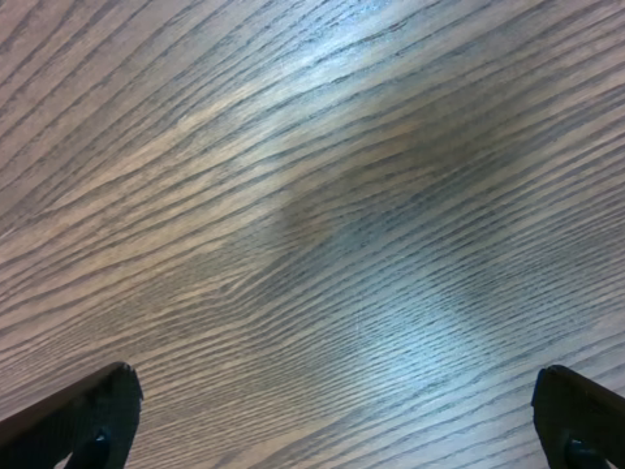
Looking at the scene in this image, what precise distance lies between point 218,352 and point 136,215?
8.0 cm

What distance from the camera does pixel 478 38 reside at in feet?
0.495

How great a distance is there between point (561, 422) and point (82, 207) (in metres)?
0.208

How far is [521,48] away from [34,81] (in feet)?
0.657

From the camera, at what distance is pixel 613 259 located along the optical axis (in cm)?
16.9

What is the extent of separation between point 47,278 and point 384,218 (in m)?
0.175

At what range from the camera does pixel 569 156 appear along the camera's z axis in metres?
0.159

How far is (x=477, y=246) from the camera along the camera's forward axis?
0.178 metres

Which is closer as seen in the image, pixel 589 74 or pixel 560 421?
pixel 560 421

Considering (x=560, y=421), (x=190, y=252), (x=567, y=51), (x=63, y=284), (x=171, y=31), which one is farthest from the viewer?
(x=63, y=284)

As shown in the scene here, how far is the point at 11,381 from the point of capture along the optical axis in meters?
0.255

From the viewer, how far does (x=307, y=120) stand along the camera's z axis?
0.172 metres

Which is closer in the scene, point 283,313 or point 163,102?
point 163,102

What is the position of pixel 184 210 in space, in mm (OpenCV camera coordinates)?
(-58, -11, 197)

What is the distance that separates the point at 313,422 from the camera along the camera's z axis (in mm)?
227

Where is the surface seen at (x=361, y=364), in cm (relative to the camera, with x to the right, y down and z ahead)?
(2.4, 6.4, 20.9)

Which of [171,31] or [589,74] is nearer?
[589,74]

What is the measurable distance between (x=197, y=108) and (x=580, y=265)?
175mm

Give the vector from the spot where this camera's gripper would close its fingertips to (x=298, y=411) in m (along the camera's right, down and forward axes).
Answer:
(-0.012, 0.060, 0.131)

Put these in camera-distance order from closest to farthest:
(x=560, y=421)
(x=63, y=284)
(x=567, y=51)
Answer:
(x=560, y=421) → (x=567, y=51) → (x=63, y=284)

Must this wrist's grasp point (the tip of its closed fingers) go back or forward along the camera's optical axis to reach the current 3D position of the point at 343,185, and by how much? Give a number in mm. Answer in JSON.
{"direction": "forward", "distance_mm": 84}

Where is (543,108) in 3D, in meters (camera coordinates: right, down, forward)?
(0.088, -0.048, 0.155)

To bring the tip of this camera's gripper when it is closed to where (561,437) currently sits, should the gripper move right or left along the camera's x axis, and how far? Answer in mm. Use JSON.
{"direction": "right", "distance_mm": 45}

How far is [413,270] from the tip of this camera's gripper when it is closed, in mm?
102

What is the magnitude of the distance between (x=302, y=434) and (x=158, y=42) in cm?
20.4

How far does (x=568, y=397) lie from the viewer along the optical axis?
7.9 centimetres

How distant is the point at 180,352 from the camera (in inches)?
8.89
